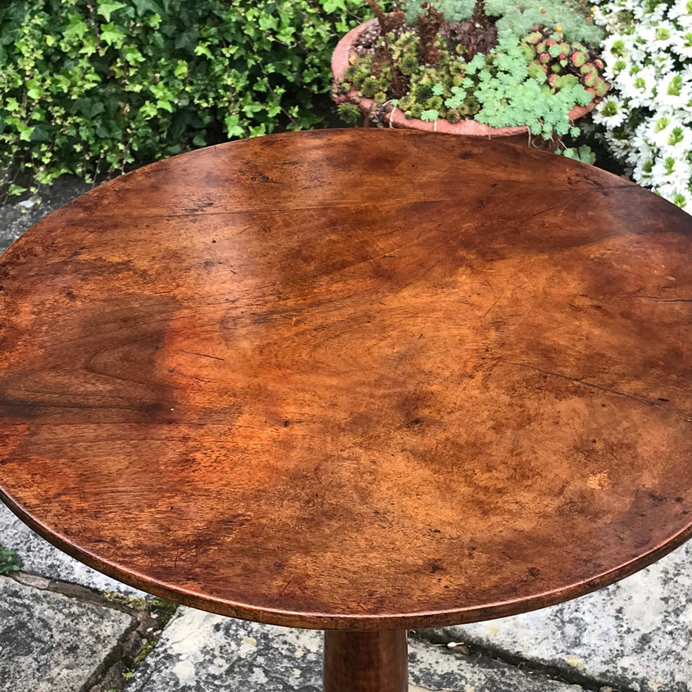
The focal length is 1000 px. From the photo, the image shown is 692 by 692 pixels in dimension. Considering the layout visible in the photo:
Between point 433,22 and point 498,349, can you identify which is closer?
point 498,349

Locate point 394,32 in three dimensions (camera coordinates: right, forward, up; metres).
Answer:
(0.16, 3.39, 1.06)

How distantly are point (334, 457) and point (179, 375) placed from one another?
0.28 m

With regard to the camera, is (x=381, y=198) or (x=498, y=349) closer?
(x=498, y=349)

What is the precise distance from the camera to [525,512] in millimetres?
1203

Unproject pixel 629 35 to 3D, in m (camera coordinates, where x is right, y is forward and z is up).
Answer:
(0.92, 3.25, 1.01)

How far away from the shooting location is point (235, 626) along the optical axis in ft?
7.64

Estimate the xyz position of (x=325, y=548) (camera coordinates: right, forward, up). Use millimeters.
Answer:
(-24, 1162, -238)

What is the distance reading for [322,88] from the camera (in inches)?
153

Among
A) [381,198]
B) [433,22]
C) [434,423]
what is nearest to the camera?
[434,423]

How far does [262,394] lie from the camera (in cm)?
139

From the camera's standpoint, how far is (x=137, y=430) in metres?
1.33

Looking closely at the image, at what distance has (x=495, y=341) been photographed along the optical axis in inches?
58.1

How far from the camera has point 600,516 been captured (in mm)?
1199

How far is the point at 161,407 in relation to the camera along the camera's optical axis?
1.37m

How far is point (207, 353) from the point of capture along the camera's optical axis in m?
1.46

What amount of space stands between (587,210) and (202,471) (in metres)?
0.87

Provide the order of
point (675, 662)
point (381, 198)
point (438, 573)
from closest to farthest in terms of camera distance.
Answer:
point (438, 573) → point (381, 198) → point (675, 662)

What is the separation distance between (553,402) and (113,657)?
138 cm

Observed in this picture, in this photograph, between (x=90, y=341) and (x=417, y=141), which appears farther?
(x=417, y=141)

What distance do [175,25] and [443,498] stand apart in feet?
9.22

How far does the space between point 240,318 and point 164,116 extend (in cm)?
241

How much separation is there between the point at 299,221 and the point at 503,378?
537mm
